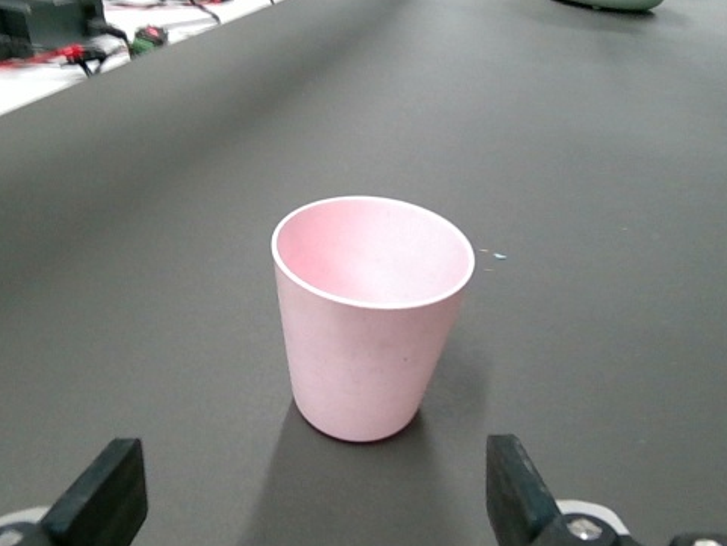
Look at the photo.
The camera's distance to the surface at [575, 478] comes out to 24 cm.
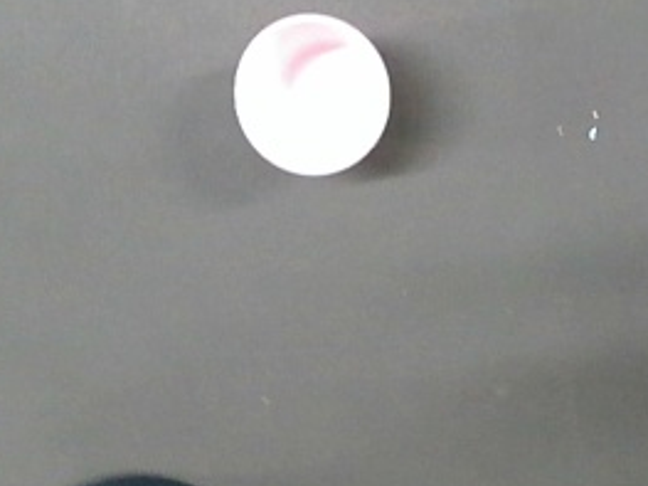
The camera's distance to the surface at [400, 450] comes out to 59 cm.
